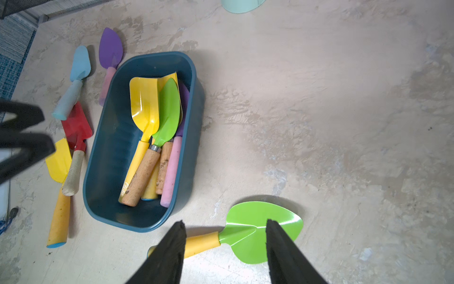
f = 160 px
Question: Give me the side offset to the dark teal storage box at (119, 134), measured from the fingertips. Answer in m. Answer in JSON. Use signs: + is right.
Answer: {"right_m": -0.192}

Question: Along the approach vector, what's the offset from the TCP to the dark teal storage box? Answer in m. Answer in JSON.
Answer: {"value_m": 0.199}

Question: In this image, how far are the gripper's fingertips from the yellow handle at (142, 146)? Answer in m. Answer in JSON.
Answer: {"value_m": 0.235}

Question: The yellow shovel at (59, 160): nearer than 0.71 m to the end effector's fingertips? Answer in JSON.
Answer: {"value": true}

